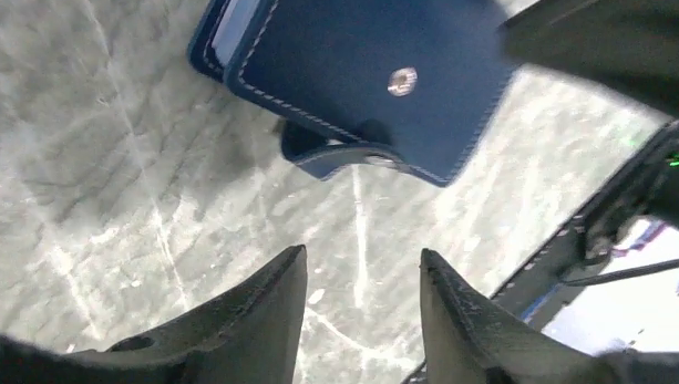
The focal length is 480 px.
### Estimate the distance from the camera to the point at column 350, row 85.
About 14.2 centimetres

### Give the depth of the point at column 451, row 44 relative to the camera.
About 15.7 centimetres

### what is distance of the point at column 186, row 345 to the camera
About 7.7 centimetres

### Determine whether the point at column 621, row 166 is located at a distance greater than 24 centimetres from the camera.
Yes

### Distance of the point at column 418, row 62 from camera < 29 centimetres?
Yes

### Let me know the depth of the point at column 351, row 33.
About 13.5 centimetres

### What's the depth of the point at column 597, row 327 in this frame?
About 54.7 centimetres

